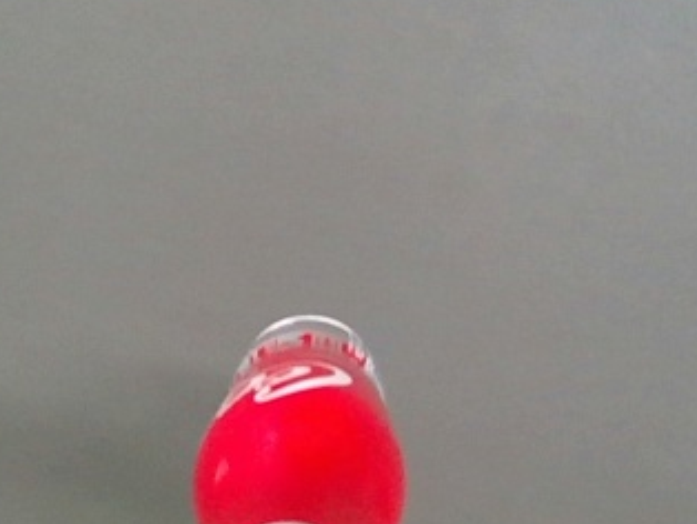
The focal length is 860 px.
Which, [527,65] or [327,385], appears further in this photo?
[527,65]

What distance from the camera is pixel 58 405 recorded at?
56.6cm

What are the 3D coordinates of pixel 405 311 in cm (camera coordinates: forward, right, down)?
(56.3, 3.7, 3.3)

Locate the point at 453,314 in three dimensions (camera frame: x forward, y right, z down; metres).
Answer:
(0.564, 0.069, 0.035)

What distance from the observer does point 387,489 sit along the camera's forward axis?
0.621 feet

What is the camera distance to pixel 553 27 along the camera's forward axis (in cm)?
54.0

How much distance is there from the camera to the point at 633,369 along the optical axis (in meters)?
0.573

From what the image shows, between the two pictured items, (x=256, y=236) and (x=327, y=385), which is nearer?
(x=327, y=385)

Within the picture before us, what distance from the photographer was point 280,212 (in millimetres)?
553

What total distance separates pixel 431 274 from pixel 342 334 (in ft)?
0.952

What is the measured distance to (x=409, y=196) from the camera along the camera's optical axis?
553mm

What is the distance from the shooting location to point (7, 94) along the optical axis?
0.539 metres

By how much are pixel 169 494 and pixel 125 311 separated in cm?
13.0

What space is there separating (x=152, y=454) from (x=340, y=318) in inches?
6.28

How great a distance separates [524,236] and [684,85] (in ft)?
0.444

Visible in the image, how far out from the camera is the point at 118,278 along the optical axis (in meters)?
0.556

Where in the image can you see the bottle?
(298,454)

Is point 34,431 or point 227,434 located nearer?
point 227,434
